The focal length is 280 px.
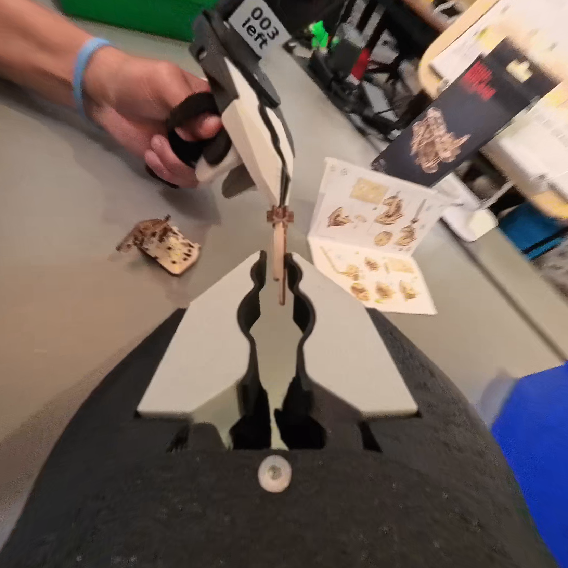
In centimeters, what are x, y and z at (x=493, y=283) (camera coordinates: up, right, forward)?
(0.1, 33.6, 44.9)

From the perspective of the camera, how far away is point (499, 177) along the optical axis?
148.9 cm

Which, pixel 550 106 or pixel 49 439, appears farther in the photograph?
pixel 550 106

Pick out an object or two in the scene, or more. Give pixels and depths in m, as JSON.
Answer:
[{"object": "open instruction booklet", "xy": [374, 239], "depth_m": 0.349}, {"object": "wooden stick", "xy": [279, 257], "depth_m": 0.146}, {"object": "grey table", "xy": [40, 274], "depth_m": 0.191}, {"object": "part-built wooden model", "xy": [160, 244], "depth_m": 0.237}]

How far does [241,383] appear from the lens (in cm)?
7.0

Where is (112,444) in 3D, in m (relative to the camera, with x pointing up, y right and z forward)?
(-0.034, -0.036, 0.057)

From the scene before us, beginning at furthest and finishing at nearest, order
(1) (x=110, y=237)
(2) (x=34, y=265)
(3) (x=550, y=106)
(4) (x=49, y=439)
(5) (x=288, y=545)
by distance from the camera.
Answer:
(3) (x=550, y=106), (1) (x=110, y=237), (2) (x=34, y=265), (4) (x=49, y=439), (5) (x=288, y=545)

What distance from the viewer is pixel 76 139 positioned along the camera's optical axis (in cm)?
26.1

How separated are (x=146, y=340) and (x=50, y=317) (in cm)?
15.2

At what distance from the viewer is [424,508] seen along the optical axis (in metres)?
0.046

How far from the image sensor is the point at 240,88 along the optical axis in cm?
16.5

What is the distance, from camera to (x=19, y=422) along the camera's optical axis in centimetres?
15.1

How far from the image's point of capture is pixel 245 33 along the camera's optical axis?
21.1cm

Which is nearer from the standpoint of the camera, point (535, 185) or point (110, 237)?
point (110, 237)

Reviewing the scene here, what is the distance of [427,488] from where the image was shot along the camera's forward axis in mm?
48

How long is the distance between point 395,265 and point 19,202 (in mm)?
384

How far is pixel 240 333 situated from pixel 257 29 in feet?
0.796

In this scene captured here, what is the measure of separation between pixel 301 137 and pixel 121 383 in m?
0.453
